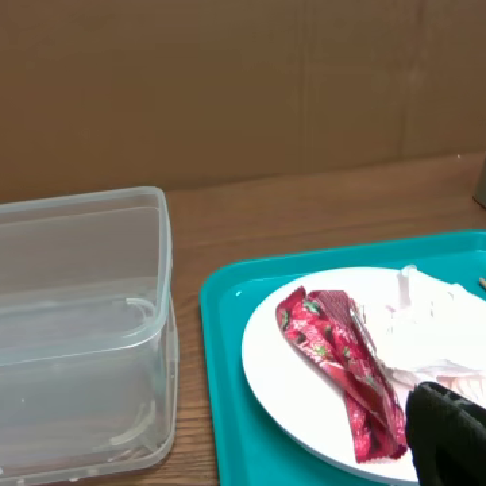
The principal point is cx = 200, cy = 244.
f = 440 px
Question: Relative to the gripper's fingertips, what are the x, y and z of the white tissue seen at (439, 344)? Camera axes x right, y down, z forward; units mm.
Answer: (143, 26, 164)

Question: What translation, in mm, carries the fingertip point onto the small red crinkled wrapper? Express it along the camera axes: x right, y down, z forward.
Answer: (87, 27, 210)

